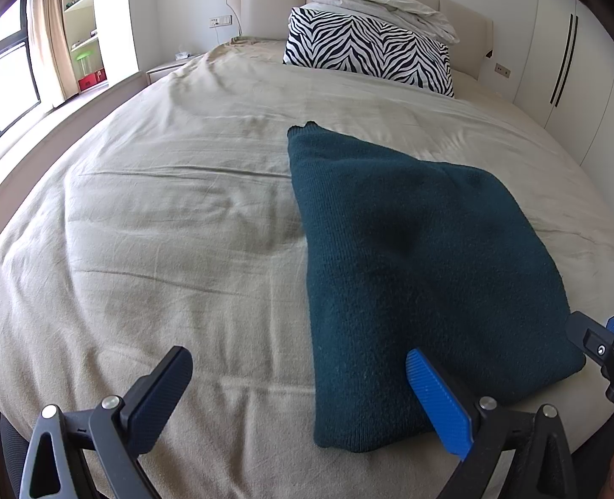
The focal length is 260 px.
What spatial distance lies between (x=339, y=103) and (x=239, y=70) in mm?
399

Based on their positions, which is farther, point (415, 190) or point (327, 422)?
point (415, 190)

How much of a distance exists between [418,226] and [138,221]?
0.243m

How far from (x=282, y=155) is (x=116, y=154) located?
261mm

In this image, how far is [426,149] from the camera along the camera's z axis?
351mm

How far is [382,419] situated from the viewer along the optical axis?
0.095 metres

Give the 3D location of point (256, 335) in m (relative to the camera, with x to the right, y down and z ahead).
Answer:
(-0.032, 0.054, 0.157)

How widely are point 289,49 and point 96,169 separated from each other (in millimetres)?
750

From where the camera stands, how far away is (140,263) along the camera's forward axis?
18.1 cm

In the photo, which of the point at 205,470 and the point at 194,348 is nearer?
the point at 205,470

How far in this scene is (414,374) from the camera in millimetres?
97

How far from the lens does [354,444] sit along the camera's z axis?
0.096 metres

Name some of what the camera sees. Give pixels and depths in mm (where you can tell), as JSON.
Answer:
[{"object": "crumpled pale duvet", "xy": [382, 3]}, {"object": "bed", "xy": [149, 240], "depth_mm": 197}, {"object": "folded sweater", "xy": [416, 274], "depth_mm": 148}]

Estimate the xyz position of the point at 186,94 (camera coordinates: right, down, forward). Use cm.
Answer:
(-25.9, -34.8, 45.5)

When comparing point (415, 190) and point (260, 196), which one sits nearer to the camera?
point (415, 190)

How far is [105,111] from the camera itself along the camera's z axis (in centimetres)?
103.8

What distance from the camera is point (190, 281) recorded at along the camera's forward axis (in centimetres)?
17.7

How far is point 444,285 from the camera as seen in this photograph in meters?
0.150
